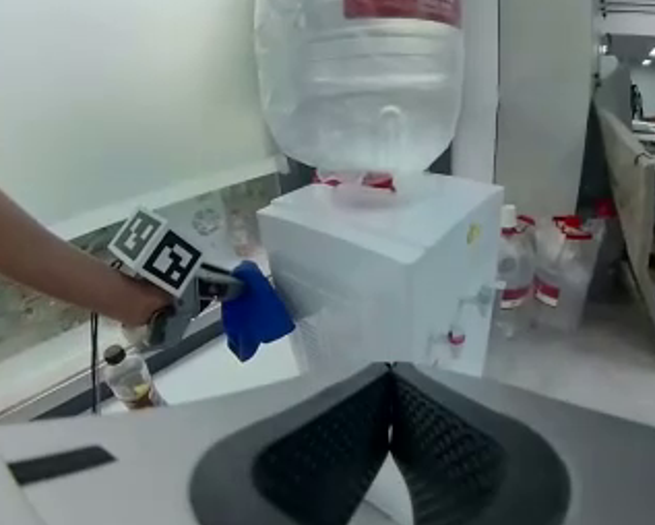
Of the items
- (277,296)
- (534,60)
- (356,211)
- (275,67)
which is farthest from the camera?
(534,60)

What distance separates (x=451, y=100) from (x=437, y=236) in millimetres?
172

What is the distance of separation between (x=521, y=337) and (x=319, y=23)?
4.518ft

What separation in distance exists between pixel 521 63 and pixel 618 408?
1461 mm

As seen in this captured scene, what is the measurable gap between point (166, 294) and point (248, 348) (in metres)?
0.162

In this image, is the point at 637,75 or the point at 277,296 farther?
the point at 637,75

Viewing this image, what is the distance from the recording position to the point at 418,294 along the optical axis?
0.314 metres

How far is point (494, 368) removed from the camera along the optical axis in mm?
1104

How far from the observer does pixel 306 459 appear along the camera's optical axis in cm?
7.8

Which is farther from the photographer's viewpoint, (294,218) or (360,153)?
(294,218)

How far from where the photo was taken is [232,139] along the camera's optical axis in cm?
86.1

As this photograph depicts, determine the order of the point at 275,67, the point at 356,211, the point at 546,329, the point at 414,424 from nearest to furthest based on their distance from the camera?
1. the point at 414,424
2. the point at 275,67
3. the point at 356,211
4. the point at 546,329

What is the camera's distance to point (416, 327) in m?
0.335

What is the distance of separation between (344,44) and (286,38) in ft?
0.225

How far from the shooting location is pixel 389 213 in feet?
1.234

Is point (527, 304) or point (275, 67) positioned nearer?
point (275, 67)

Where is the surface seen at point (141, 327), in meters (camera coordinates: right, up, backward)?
(-0.231, -0.084, -0.379)

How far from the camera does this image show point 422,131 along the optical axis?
326mm

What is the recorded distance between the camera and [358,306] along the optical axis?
0.373 meters

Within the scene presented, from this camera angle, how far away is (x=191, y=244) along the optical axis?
36.1 centimetres

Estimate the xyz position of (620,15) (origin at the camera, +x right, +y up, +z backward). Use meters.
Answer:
(5.382, 4.615, -3.101)

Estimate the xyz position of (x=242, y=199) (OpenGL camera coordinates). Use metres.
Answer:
(-0.318, 0.227, -1.156)

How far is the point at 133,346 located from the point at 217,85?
70.4 centimetres
